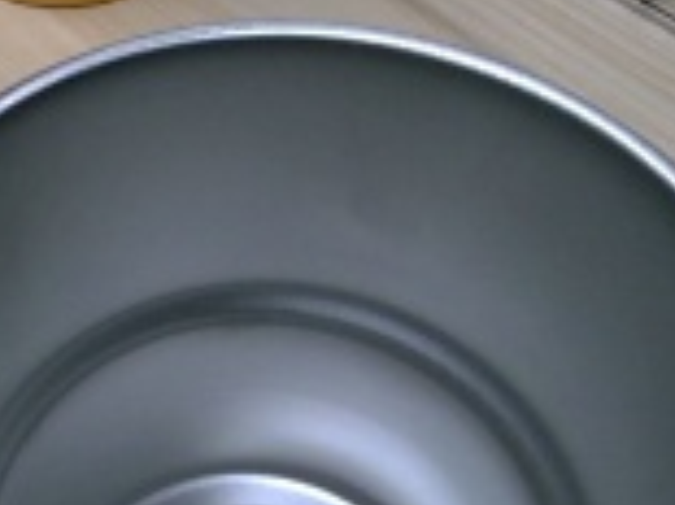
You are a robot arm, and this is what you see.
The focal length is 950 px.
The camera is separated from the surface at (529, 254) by 97 mm.
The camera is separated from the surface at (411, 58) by 92 mm.
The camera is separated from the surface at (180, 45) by 88 mm.
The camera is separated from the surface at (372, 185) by 99 mm.
